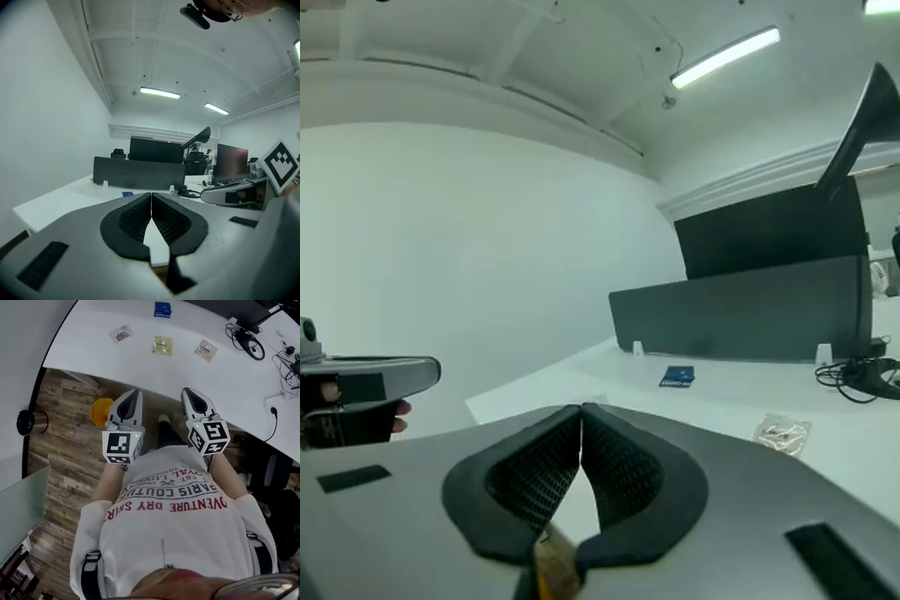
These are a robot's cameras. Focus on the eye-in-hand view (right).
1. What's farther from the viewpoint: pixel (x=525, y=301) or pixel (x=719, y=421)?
pixel (x=525, y=301)
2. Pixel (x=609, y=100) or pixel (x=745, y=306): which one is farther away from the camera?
pixel (x=609, y=100)
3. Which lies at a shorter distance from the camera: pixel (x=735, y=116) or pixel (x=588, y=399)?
pixel (x=588, y=399)
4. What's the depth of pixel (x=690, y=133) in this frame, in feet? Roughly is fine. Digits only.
9
